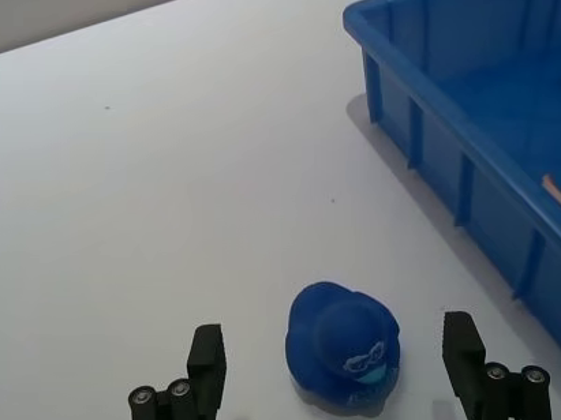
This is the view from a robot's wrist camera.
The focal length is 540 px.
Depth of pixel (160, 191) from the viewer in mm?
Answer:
Roughly 322 mm.
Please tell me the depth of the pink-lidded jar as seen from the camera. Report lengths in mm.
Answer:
Pink-lidded jar not visible.
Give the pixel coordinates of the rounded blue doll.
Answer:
(341, 342)
